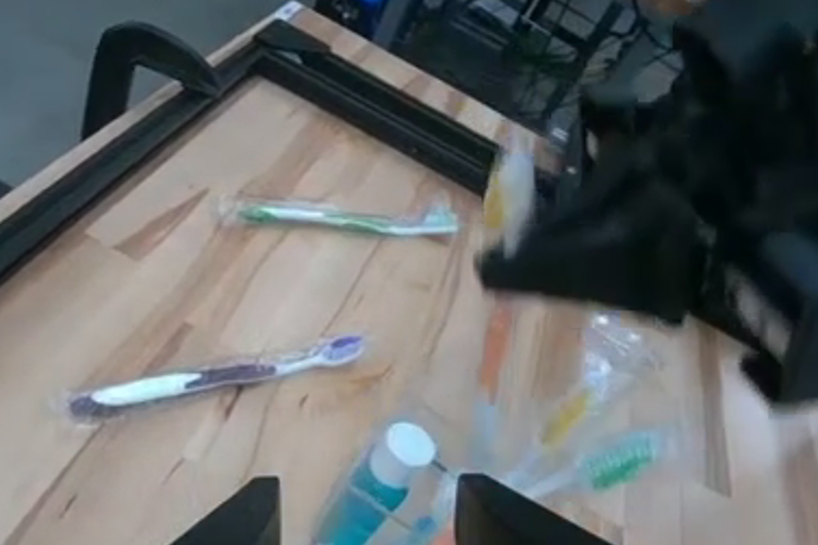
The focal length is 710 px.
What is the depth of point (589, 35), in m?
2.875
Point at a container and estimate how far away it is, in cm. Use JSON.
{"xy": [372, 509], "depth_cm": 31.2}
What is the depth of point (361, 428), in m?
0.427
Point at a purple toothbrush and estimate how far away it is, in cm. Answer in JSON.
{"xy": [218, 376], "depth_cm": 40.6}
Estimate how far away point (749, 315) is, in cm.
24.1
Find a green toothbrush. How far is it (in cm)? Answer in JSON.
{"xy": [341, 216], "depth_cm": 55.1}
